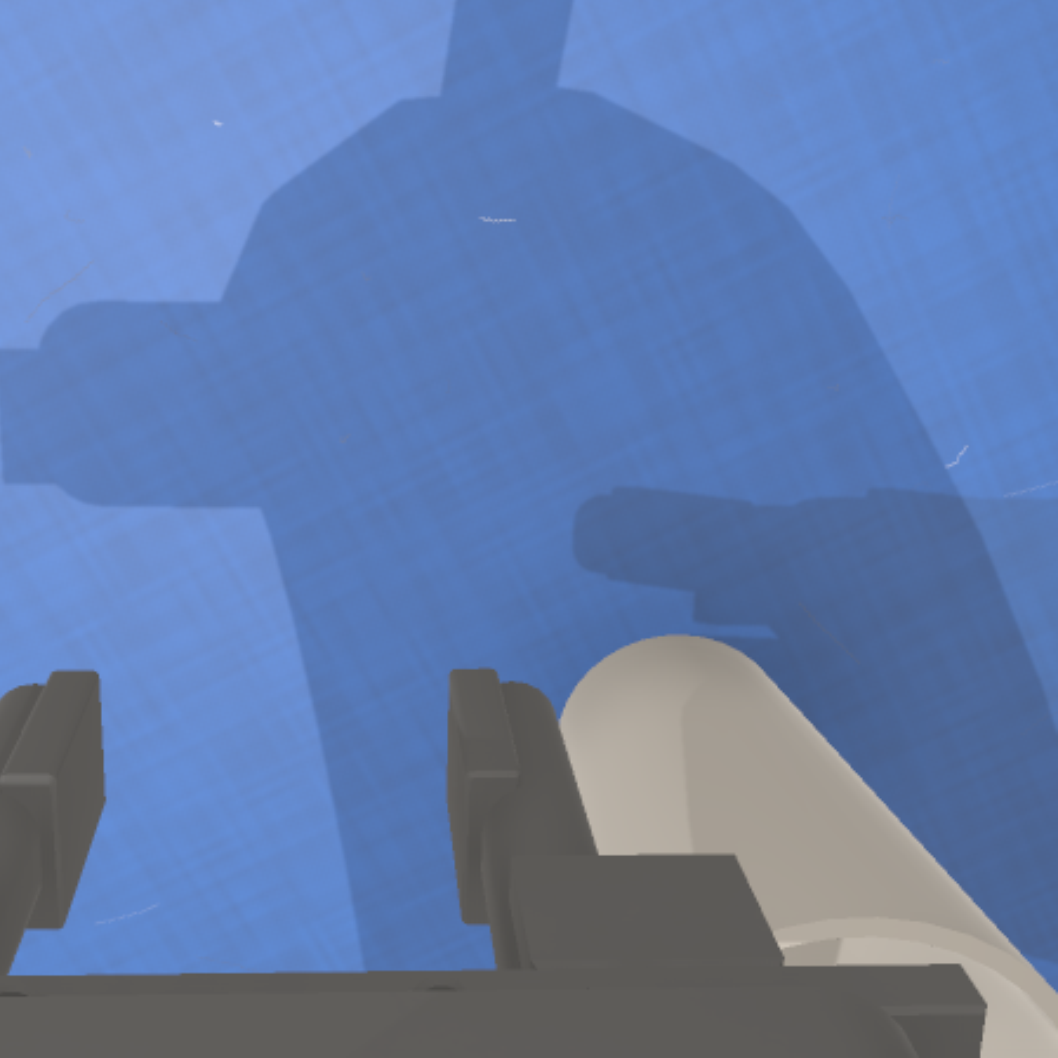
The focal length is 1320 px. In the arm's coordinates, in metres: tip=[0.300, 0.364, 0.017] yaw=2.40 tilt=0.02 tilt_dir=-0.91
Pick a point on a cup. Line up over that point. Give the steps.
Cup: pixel (790, 821)
Spot straight below the gripper: (318, 478)
Offset right in the image ≈ 0.076 m
Offset up in the image ≈ -0.027 m
Image right, in the arm's axes = (cos(yaw), sin(yaw)) = (cos(2.40), sin(2.40)) = (-0.737, 0.675)
Image up, in the arm's axes = (-sin(yaw), cos(yaw)) = (-0.675, -0.737)
Move = offset right × image right + offset up × image up = 0.076 × (-0.737, 0.675) + (-0.027) × (-0.675, -0.737) = (-0.038, 0.071) m
Goal = tip + move = (0.300, 0.364) + (-0.038, 0.071) = (0.262, 0.435) m
Length of the move = √((-0.038)² + 0.071²) = 0.081 m
Lined up before the move (within 0.02 m)? 0.081 ≥ 0.02, so no
